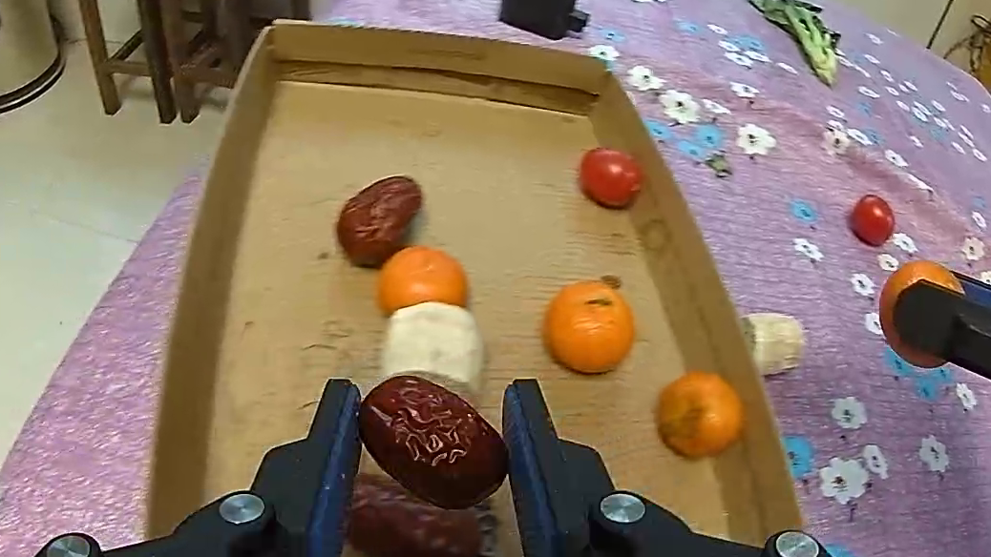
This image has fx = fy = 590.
how far away is the wrinkled red date at (x=419, y=430) from the camera in this shot
Reply in plain English.
Answer: It's about 10.9cm away.
Can I get the width of the wrinkled red date at (x=419, y=430)? Reply in plain English.
Answer: About 2.1cm, judging by the image.
Depth comparison between the tomato at (x=610, y=176) and the cardboard tray at (x=494, y=125): which is farther? Reply in plain English.
Answer: That would be the cardboard tray.
